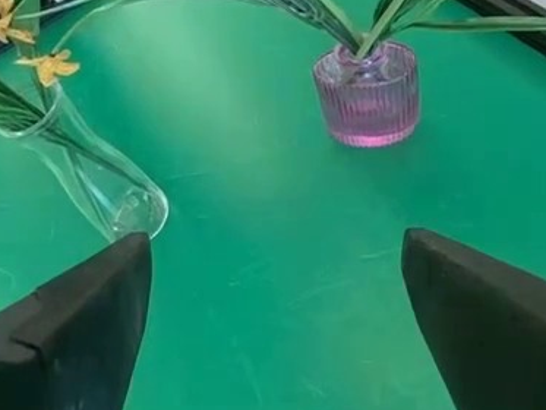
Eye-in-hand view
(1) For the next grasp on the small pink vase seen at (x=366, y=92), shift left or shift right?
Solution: I'm going with right.
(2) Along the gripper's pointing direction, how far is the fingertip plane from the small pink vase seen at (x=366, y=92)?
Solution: That'd be 222 mm.
